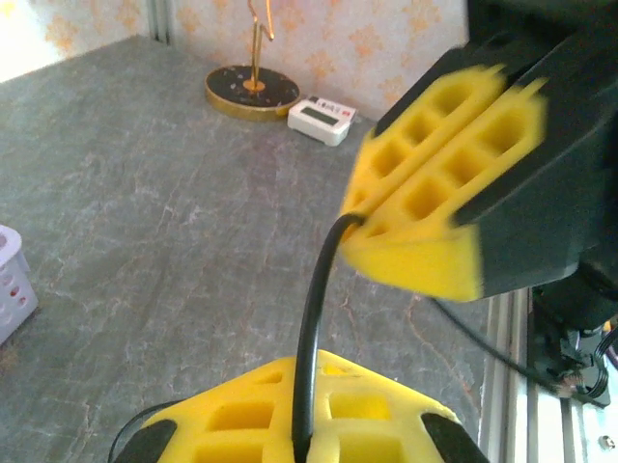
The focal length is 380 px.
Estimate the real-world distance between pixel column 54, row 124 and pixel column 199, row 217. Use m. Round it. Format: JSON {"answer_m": 0.25}
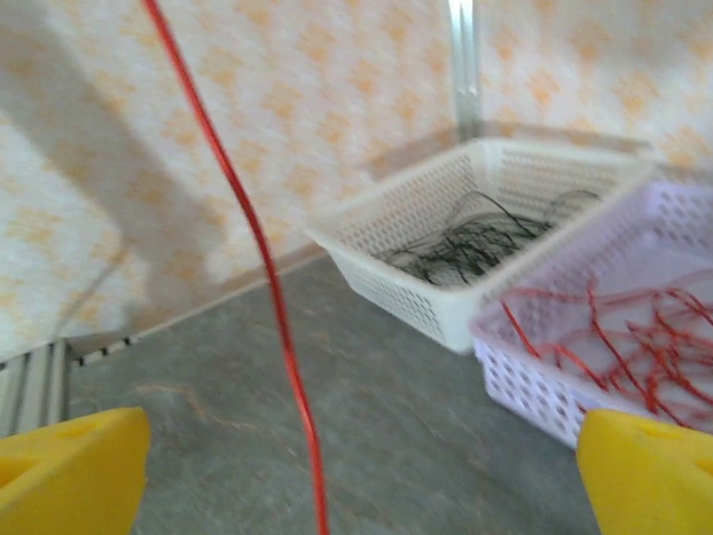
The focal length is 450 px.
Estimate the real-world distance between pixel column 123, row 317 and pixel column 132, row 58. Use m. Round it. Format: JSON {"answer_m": 0.35}
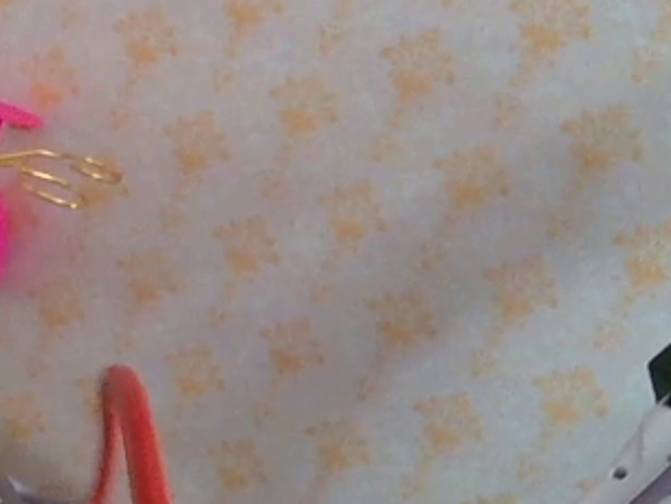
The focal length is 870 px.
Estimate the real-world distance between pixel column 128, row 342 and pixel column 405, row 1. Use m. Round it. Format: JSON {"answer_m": 0.36}
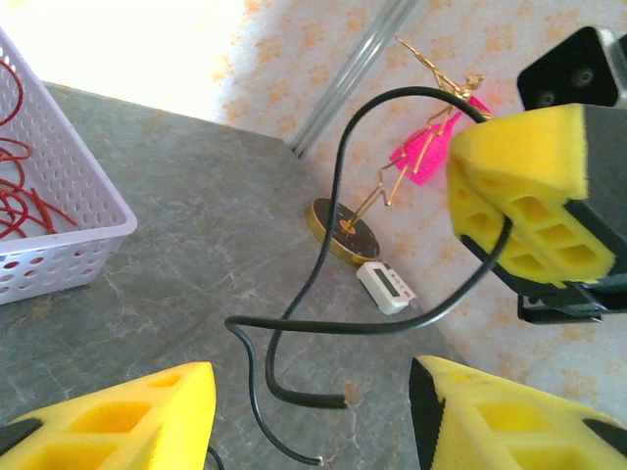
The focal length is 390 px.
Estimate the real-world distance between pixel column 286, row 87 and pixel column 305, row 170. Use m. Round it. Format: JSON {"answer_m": 0.17}
